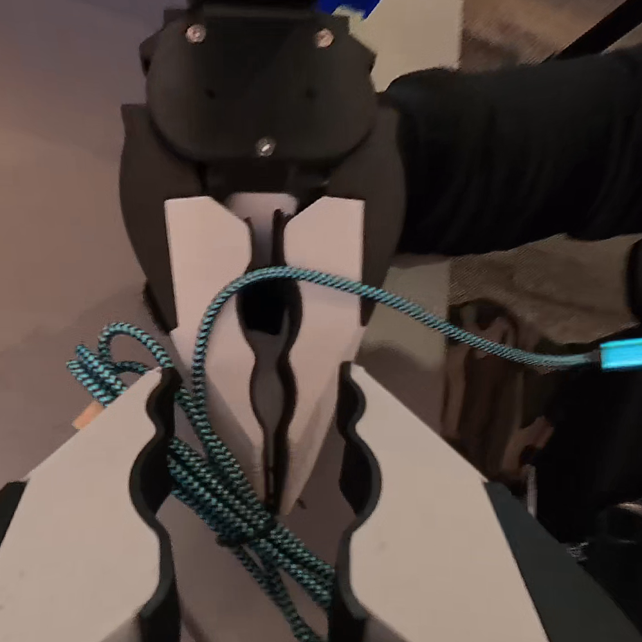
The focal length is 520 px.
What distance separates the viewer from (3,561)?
2.58 inches

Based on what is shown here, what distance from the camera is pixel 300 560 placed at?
136 mm

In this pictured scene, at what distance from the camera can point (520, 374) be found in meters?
0.451

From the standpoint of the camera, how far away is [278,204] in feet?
0.626

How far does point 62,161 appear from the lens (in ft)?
0.957

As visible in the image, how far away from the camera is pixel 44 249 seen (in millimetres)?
276

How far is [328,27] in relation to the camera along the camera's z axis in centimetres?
19.0

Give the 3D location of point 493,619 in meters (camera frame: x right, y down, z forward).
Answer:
(0.022, 0.040, 0.065)

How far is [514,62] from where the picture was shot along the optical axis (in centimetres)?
156.9

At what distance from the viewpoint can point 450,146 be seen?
0.338 meters
